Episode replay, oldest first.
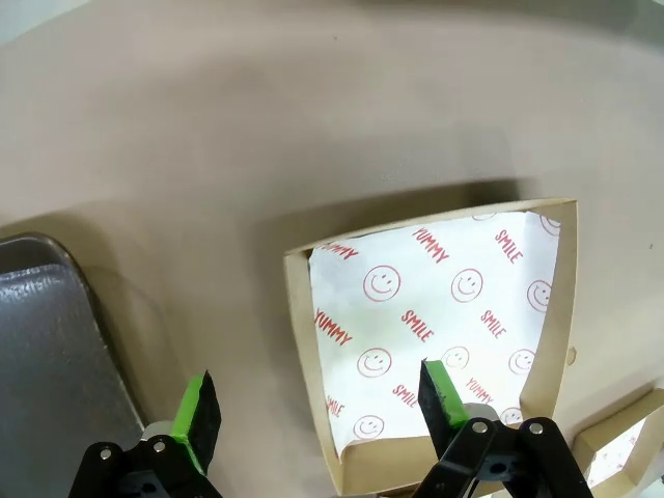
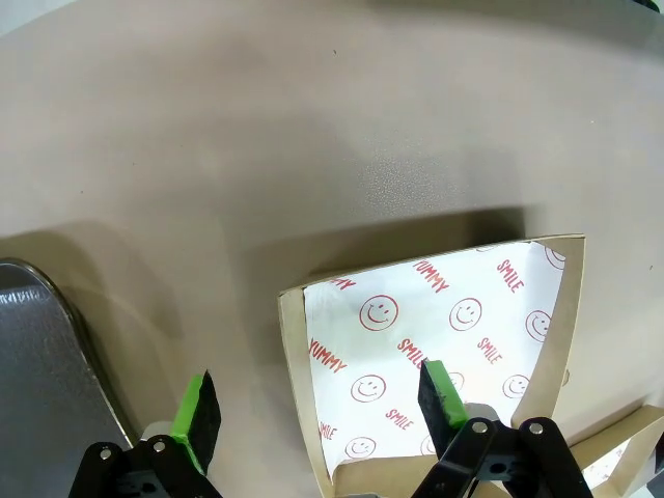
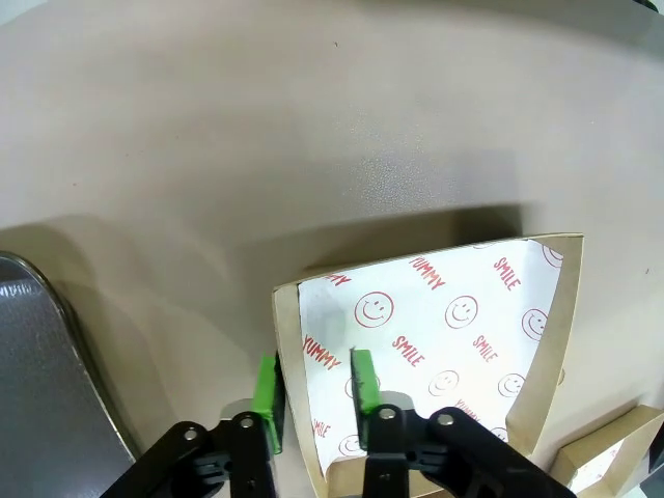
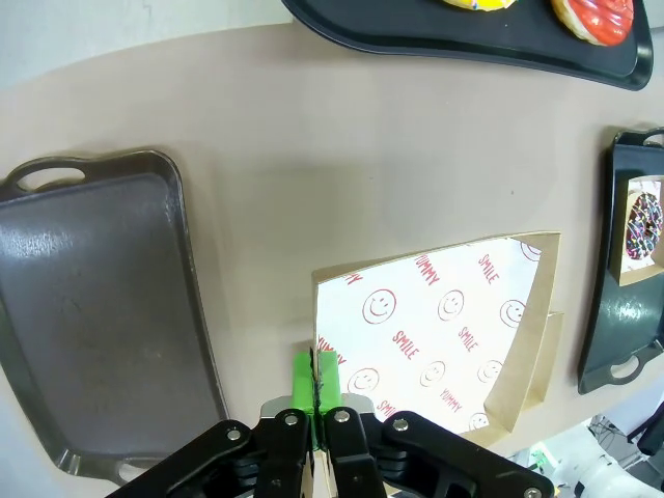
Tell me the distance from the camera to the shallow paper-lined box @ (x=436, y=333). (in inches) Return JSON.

{"estimate_in": 7.1}

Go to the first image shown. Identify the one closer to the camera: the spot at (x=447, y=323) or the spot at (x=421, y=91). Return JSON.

{"estimate": "spot at (x=421, y=91)"}

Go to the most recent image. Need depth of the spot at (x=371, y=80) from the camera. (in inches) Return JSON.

{"estimate_in": 12.8}

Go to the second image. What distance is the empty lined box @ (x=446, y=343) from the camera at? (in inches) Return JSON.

{"estimate_in": 7.1}

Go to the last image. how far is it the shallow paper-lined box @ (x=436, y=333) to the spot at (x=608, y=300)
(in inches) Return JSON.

{"estimate_in": 16.3}

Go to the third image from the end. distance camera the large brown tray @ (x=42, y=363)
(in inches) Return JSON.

{"estimate_in": 6.0}

